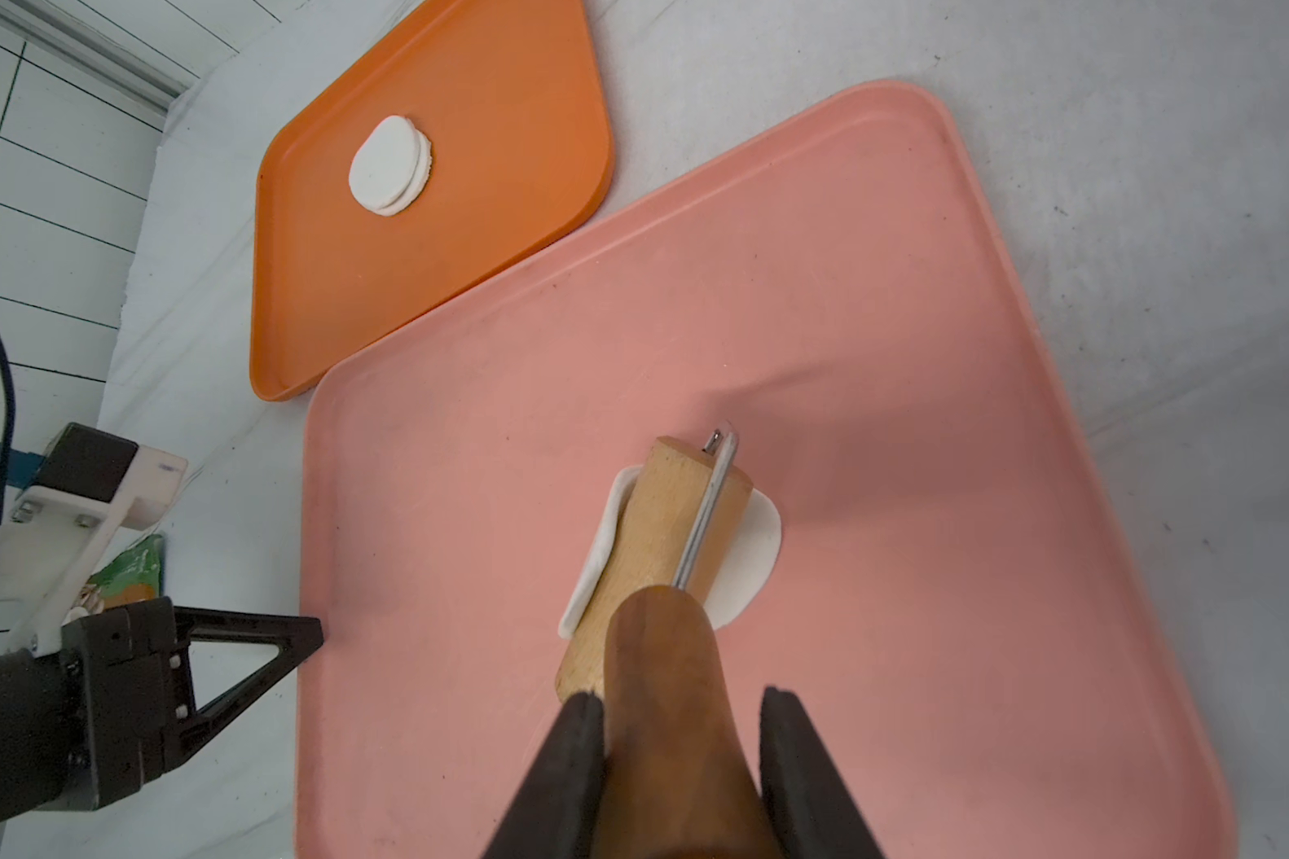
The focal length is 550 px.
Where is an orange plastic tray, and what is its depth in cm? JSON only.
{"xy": [486, 66], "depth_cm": 33.5}
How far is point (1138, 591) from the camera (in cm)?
15.5
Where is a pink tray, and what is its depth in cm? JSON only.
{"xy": [800, 296], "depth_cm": 22.0}
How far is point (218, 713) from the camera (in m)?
0.252
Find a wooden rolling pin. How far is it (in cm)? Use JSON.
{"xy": [670, 486], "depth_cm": 17.2}
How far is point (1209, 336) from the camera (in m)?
0.163
